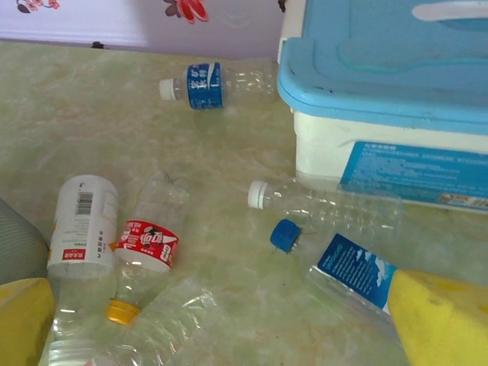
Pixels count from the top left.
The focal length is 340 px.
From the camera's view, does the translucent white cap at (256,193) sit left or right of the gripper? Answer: Right.
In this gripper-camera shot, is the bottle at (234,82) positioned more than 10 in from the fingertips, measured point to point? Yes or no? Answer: Yes.
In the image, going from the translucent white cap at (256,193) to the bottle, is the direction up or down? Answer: Up.
